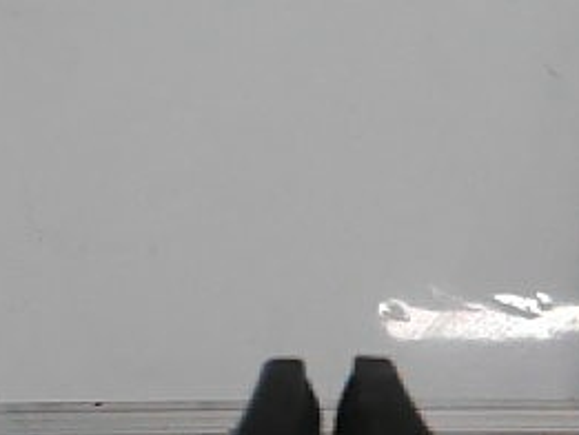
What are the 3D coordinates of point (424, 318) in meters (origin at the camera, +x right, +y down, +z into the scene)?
(0.041, 0.031, 0.336)

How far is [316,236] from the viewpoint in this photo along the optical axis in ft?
1.117

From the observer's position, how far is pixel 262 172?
0.344m

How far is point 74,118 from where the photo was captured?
348mm

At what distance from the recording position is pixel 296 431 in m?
0.096

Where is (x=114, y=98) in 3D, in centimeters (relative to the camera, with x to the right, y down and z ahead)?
(-5.6, -3.8, 34.9)

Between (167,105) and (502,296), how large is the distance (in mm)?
121

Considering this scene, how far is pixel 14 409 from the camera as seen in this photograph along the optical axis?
33.2cm

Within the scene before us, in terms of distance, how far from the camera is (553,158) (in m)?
0.344

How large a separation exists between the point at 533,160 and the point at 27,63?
16.5 cm

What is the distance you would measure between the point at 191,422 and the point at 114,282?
48 millimetres

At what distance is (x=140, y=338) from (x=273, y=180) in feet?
0.205

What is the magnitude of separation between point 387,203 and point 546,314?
0.059m

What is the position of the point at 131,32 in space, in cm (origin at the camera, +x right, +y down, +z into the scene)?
(-5.1, -6.0, 35.4)

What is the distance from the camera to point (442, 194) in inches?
13.49

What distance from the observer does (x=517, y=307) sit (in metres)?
0.337

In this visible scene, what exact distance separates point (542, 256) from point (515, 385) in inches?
1.58

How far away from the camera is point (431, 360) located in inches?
13.14
